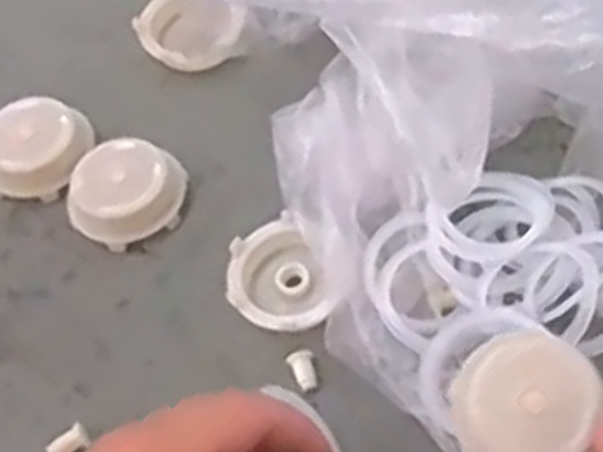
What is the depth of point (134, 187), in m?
0.473
